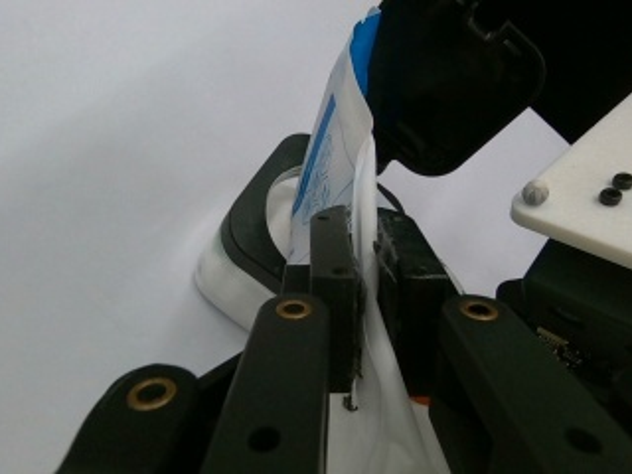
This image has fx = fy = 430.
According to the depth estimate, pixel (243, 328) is 240 millimeters from the camera.
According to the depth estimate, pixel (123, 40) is 276 millimeters from the camera.
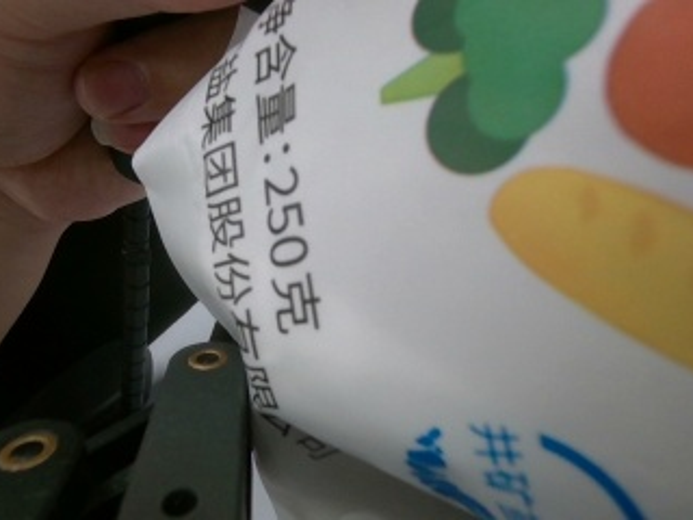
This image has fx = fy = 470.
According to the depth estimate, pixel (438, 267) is 59 millimeters from the camera.
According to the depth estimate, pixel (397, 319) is 63 millimeters from the camera.
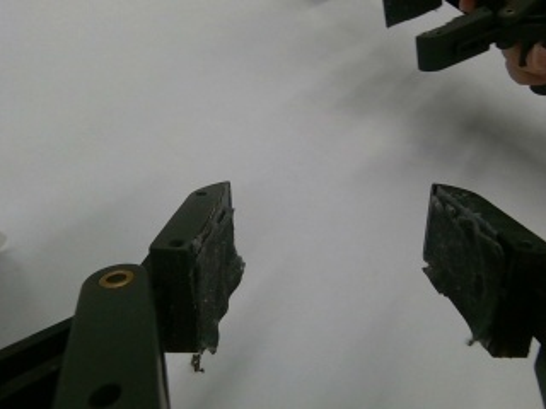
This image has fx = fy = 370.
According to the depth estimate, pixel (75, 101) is 204 millimeters from the camera.
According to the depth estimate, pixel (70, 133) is 192 millimeters from the camera.
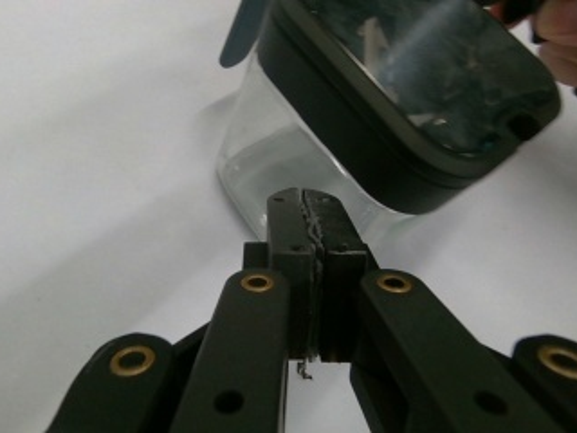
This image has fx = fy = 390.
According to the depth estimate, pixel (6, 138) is 145 millimeters from the camera.
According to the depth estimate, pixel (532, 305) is 200 millimeters from the camera.
